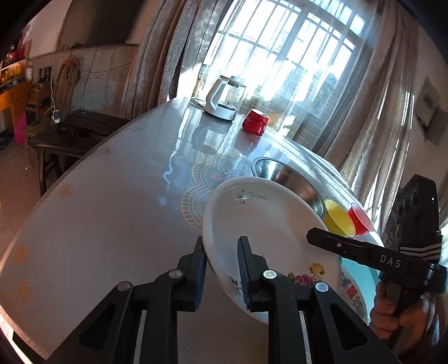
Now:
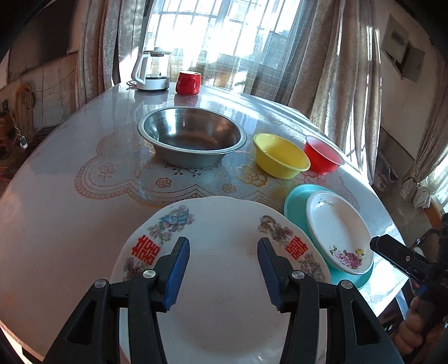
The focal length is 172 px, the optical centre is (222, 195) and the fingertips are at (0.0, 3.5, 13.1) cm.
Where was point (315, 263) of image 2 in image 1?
[359, 301]
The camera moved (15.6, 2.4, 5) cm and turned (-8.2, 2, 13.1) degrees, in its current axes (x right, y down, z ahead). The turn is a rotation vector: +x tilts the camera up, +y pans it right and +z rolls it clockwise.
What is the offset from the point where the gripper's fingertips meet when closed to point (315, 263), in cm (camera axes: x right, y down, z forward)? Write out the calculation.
In image 1: (359, 301)
Lens distortion: too large to triangulate
Depth by eye ≈ 15.1 cm
Right of the camera ≈ 9.7 cm
Down from the camera ≈ 7.1 cm
Offset = (right, down, depth) - fingertips = (9.7, 7.1, 15.1) - (0.0, 3.5, 13.1) = (9.7, 3.6, 2.0) cm
Between the fingers? no
